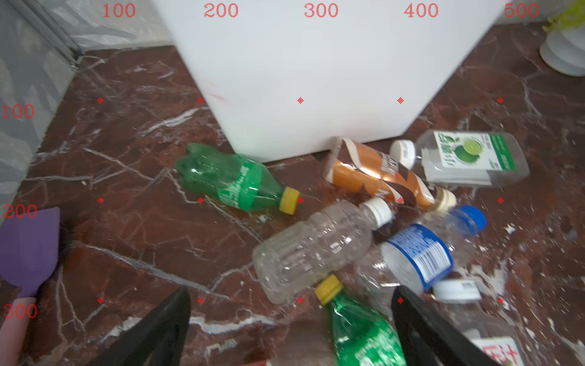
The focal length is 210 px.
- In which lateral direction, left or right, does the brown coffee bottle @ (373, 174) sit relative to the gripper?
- Right.
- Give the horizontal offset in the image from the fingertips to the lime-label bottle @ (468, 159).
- Right: 23.5 cm.
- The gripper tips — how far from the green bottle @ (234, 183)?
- 16.8 cm.
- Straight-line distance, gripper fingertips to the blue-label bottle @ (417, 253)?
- 17.2 cm.
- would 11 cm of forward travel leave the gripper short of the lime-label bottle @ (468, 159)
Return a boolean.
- True
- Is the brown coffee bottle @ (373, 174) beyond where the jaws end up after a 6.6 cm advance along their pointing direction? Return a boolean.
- True
